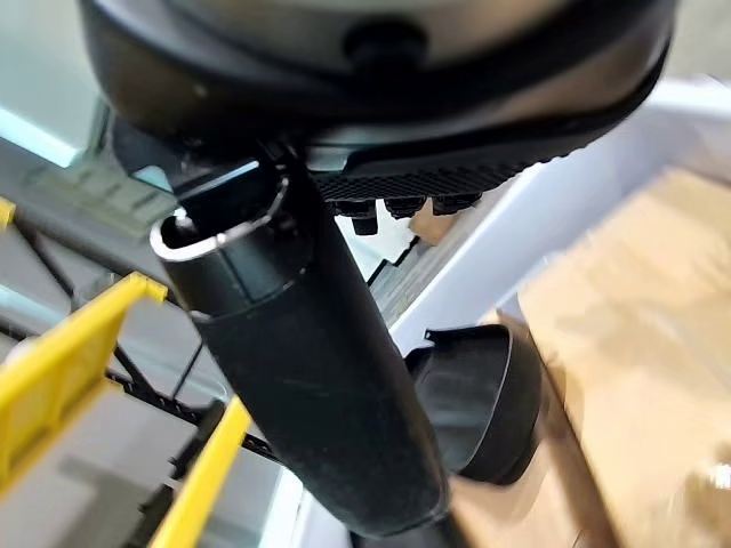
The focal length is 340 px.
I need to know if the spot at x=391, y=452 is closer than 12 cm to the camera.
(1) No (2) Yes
2

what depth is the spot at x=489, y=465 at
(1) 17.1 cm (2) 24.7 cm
2

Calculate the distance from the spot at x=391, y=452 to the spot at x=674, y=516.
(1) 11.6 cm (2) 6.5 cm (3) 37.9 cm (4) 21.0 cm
4

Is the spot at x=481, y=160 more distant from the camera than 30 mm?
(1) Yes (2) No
1

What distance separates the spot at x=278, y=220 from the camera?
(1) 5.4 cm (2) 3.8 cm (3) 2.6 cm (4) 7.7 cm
1

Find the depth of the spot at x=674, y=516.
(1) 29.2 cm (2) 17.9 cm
2

